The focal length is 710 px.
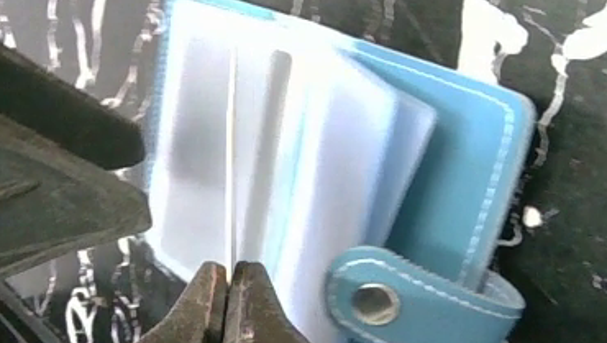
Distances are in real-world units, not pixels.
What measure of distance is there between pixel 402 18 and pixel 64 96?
11.5 centimetres

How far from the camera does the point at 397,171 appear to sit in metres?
0.178

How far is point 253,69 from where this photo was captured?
0.221 meters

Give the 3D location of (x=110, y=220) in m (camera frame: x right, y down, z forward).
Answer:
(-0.056, 0.014, 0.202)

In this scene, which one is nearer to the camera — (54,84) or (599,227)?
(599,227)

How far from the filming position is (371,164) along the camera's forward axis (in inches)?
7.18

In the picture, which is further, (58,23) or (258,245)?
(58,23)

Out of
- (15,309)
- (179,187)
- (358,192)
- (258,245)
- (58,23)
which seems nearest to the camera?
(358,192)

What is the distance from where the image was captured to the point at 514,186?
0.162 meters

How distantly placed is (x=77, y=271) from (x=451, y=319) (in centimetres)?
23.9

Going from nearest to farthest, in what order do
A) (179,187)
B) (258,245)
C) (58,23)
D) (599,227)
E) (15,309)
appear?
(599,227)
(258,245)
(179,187)
(58,23)
(15,309)

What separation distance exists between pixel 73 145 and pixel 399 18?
4.68 inches

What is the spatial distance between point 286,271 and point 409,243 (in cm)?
4.6

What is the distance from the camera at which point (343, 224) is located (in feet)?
0.625

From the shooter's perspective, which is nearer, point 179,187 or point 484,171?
point 484,171

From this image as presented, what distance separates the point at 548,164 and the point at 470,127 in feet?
0.067

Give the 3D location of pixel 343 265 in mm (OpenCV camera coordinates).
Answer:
(9, 22, 168)

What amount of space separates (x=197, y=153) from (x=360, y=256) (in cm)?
9.8

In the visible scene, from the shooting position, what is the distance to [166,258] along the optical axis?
265mm

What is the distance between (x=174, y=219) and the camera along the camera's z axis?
259 mm

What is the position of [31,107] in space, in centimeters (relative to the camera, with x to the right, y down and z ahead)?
(-9.0, -2.1, 23.2)

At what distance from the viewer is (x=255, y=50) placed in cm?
22.0

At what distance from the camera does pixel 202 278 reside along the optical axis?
12.8 centimetres
